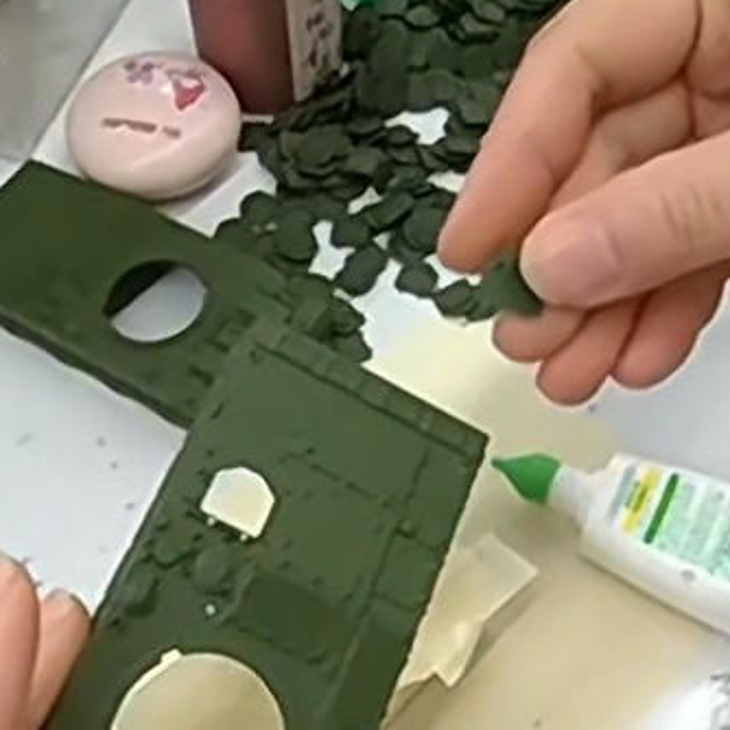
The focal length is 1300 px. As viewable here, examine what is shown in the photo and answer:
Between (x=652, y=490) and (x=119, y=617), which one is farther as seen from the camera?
(x=652, y=490)

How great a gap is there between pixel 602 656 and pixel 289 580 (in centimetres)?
13.2

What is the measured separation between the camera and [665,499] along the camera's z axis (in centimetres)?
30.5

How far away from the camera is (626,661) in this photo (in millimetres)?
310

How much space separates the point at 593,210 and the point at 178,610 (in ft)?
0.301

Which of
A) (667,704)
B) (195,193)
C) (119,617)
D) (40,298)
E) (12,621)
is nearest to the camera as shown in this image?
(12,621)

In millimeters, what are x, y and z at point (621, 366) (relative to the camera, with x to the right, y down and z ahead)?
(46, 0, 229)

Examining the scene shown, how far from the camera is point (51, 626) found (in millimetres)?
197

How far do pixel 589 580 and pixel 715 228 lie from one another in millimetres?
132

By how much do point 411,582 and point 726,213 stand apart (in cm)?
7.9

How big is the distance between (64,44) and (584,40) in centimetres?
23.9

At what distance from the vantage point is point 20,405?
346mm

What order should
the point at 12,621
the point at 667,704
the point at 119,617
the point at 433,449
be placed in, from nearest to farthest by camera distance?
the point at 12,621 → the point at 119,617 → the point at 433,449 → the point at 667,704

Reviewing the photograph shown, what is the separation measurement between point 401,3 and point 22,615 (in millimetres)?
285

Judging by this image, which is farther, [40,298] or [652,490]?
[40,298]

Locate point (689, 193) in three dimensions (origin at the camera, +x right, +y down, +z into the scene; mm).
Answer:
(53, -28, 209)

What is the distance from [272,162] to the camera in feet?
1.258

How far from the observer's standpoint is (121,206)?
0.362 meters

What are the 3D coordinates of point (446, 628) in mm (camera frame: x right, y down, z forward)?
(18, 56, 279)

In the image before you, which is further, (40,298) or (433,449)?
(40,298)

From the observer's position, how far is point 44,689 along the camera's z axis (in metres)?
0.190

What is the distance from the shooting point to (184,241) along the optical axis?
13.78 inches

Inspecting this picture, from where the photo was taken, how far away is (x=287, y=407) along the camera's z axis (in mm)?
213
